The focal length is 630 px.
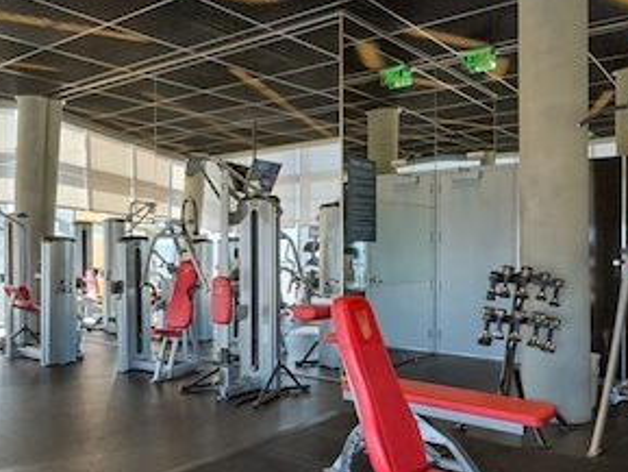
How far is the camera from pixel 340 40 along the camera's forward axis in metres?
6.21

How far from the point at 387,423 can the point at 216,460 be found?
1.75 metres

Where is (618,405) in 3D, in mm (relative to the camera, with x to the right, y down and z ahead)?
(2389, 1381, 5527)

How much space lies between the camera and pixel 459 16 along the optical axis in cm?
621

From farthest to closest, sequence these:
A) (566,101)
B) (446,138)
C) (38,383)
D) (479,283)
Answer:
(446,138), (479,283), (38,383), (566,101)

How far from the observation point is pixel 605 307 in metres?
6.50

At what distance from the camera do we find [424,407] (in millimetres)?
3420

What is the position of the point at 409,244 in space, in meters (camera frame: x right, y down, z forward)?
(1.07, 0.11, 7.80)

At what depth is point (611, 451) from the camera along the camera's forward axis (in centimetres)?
426

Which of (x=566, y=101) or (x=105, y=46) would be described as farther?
(x=105, y=46)

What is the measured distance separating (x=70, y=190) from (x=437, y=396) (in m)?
7.93

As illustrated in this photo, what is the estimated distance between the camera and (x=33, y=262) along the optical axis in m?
8.09

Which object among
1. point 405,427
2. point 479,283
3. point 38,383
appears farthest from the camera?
point 479,283

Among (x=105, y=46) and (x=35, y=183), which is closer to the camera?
(x=105, y=46)

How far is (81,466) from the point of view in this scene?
350 cm

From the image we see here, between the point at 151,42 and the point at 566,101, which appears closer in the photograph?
the point at 566,101

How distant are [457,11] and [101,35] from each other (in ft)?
11.4

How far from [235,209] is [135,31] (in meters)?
2.17

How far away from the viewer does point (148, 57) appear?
278 inches

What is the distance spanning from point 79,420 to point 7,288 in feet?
11.8

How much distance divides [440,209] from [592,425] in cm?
359

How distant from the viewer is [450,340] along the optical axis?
786 cm

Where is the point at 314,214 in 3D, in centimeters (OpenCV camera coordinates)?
(-7, -34, 1034)
